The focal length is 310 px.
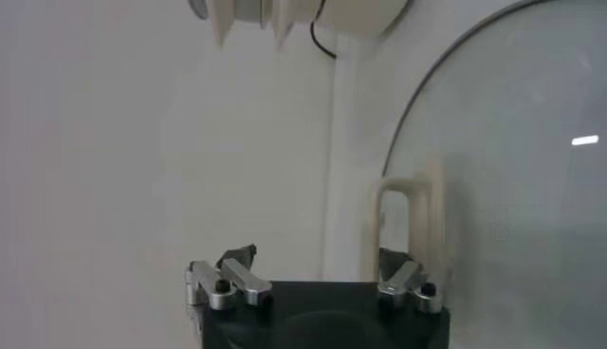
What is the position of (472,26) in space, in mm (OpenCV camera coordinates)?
(115, -102, 212)

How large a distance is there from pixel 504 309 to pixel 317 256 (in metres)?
0.416

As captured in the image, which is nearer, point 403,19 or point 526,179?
point 526,179

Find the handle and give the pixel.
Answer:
[408,217]

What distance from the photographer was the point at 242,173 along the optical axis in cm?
55.8

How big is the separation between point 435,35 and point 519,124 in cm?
11.8

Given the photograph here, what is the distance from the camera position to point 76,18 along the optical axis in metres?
0.533

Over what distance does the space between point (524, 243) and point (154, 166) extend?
521mm

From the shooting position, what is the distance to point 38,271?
465 millimetres

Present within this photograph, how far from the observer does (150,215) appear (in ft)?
1.683

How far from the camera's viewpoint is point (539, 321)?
0.152 metres

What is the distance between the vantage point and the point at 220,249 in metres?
0.532

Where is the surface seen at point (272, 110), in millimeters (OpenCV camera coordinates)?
(-61, -122, 586)

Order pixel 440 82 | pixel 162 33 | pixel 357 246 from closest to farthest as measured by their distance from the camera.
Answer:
1. pixel 440 82
2. pixel 357 246
3. pixel 162 33

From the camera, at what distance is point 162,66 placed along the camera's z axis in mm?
552

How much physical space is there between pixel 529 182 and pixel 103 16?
669 mm

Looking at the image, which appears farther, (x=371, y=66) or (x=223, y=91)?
(x=223, y=91)

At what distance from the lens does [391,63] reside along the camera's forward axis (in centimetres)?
33.8
